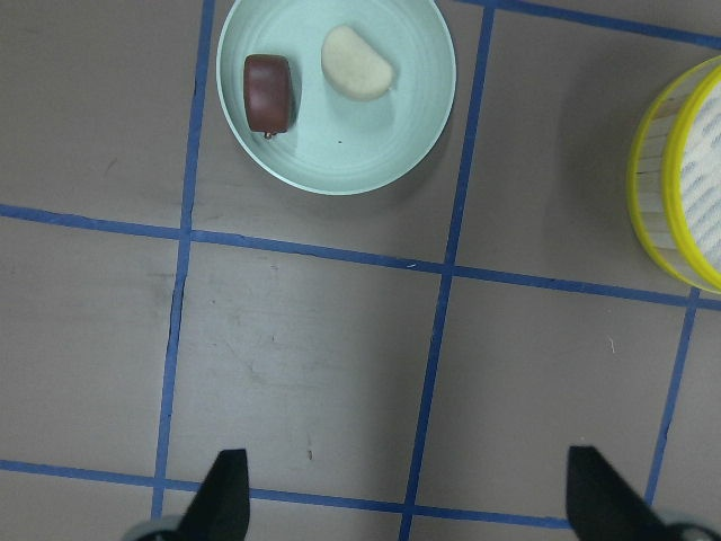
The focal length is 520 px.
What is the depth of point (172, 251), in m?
0.47
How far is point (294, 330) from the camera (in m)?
0.48
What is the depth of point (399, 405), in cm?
49.8
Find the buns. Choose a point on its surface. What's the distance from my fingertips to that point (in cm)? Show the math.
Where the fingertips would meet: at (403, 459), depth: about 16.0 cm
Buns: at (357, 63), depth: about 43.7 cm
Ahead = object depth - fingertip depth = 43.7 - 16.0 = 27.7 cm
Right of the fingertips: about -1.8 cm
Down from the fingertips: about -23.1 cm
Distance = sqrt(ahead^2 + right^2 + down^2) = sqrt(27.7^2 + (-1.8)^2 + (-23.1)^2) = 36.1 cm
